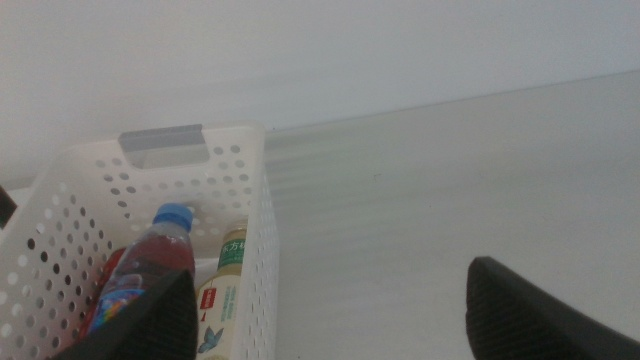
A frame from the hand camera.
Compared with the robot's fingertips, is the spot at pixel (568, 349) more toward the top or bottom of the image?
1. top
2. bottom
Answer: 2. bottom
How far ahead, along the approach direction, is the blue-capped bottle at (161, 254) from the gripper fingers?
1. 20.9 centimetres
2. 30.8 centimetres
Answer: 1. 20.9 centimetres
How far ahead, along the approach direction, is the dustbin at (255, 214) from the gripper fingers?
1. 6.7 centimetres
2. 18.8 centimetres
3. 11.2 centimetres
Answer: 2. 18.8 centimetres
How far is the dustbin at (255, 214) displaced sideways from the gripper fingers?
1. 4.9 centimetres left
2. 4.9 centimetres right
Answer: 1. 4.9 centimetres left
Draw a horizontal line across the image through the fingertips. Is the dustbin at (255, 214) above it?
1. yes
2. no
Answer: 1. yes
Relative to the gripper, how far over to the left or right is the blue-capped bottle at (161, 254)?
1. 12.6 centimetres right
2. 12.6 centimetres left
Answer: 2. 12.6 centimetres left
